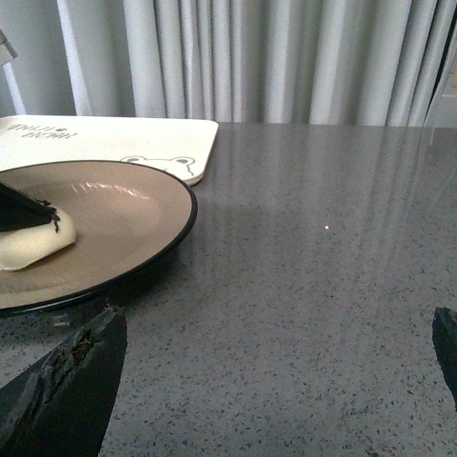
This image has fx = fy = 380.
How big is the gap between the gripper tips and the plate at (131, 211)? 265 mm
